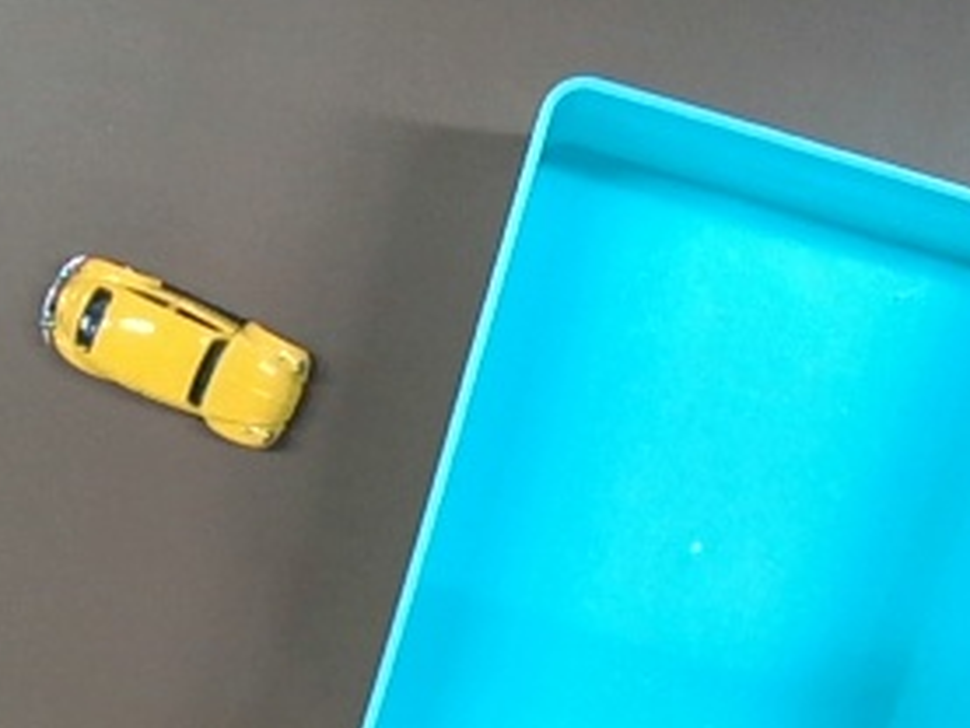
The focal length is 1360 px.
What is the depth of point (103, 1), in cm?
54.6
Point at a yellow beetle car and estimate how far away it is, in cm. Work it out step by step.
Pixel: (124, 327)
Opposite edges: (51, 291), (295, 406)
Size in pixels = sqrt((295 - 51)**2 + (406 - 291)**2) = 270 px
True size ~ 11.1 cm
Distance = focal length * true size / size in pixels = 1360 * 11.1 / 270 = 55.9 cm
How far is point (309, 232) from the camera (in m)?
0.564
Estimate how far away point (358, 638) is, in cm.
59.7
